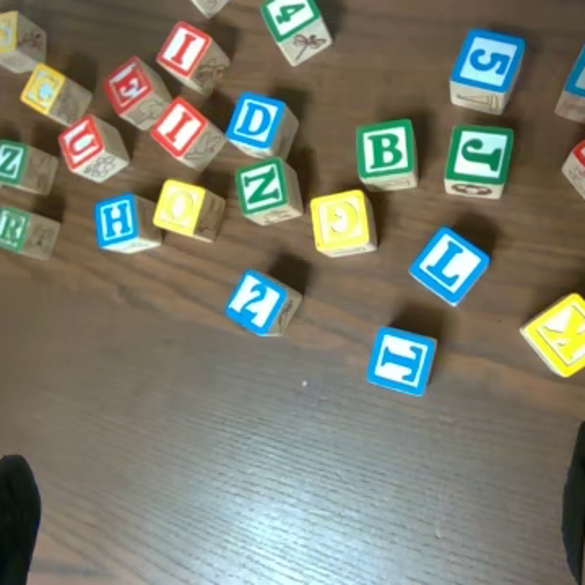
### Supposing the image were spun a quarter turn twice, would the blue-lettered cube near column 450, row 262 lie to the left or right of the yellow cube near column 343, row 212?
left

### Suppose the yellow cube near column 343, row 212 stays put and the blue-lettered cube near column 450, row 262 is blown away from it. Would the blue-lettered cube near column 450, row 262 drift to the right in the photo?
yes

